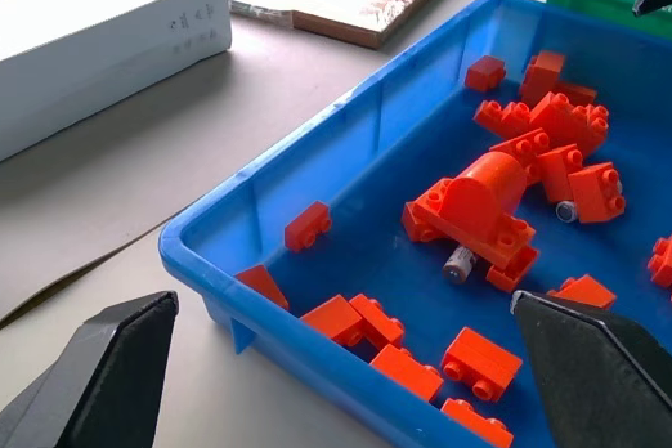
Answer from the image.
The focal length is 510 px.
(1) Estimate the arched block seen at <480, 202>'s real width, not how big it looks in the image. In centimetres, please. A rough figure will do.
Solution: Something like 4cm.
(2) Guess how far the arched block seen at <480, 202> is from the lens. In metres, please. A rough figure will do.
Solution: I'd say 0.25m.
